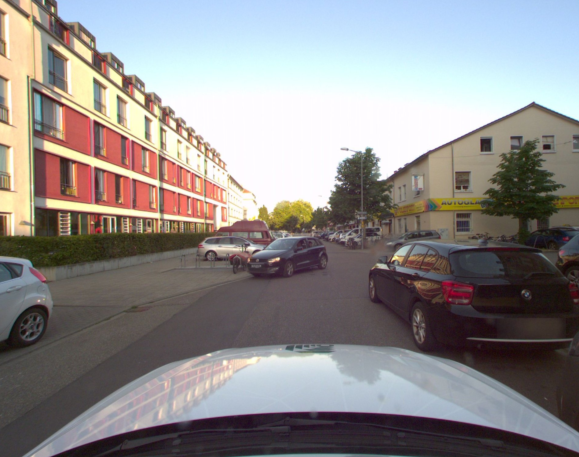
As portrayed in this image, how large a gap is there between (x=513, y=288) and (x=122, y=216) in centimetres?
2887

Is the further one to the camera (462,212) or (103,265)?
(462,212)

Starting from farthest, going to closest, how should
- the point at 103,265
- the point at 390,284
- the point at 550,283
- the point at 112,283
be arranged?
the point at 103,265 → the point at 112,283 → the point at 390,284 → the point at 550,283

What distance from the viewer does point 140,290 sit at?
9.10m

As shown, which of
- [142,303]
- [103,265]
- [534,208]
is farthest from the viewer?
[534,208]

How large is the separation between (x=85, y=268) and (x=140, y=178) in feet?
63.2

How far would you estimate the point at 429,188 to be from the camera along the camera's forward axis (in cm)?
2447

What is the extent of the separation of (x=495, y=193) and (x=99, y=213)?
2988 centimetres

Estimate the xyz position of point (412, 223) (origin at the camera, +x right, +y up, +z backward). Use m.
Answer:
(12.25, 0.47, -28.72)

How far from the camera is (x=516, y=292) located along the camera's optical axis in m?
3.05

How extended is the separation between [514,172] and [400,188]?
1394 cm

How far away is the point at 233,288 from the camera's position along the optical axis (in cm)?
867

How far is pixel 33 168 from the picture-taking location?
18.2 meters

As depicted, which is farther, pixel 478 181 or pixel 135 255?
pixel 478 181

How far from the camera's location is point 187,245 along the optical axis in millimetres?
23124

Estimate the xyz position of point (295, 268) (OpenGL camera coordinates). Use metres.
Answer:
(0.24, -1.44, -10.73)

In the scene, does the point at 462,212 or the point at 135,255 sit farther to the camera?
the point at 462,212

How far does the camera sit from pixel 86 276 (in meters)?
11.9

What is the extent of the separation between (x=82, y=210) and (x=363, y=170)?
2318 centimetres

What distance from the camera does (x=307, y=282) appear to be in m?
9.22

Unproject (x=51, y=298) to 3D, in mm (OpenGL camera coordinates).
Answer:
(-4040, -1178, -5284)

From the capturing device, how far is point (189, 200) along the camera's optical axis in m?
42.1

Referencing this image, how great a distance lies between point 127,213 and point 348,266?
73.5ft
